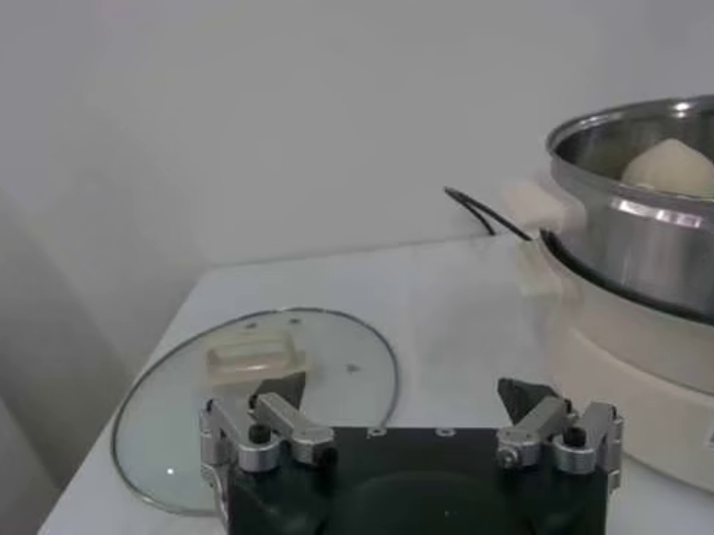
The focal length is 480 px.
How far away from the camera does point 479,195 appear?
705mm

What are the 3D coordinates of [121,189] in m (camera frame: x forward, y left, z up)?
(0.715, 0.345, 0.114)

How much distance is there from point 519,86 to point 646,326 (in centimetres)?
43.7

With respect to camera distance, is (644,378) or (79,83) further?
(79,83)

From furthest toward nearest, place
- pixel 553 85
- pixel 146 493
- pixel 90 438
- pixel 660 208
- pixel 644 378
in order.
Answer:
pixel 90 438 → pixel 553 85 → pixel 146 493 → pixel 644 378 → pixel 660 208

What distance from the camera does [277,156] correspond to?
2.253 feet

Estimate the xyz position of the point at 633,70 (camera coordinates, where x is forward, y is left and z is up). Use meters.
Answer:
(0.618, -0.369, 0.263)

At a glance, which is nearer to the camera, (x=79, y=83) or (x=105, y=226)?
(x=79, y=83)

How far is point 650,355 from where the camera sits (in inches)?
12.18

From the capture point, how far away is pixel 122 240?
2.469ft

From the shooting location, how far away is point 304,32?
61.2cm

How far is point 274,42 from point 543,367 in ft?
1.67

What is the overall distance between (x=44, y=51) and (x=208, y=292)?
1.227 feet

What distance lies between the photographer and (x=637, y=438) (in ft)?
1.12

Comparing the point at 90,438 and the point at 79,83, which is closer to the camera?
the point at 79,83

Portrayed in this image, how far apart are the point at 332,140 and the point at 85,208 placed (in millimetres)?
386

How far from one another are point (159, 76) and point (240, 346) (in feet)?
1.28

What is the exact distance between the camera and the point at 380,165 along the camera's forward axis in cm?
68.8

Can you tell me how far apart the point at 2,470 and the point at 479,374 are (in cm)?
73.1

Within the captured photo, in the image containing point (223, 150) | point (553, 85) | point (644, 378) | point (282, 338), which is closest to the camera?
point (644, 378)

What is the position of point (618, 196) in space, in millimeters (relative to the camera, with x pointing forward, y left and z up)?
(283, -160, 43)

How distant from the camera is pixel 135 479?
414 mm

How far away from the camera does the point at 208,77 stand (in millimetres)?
640
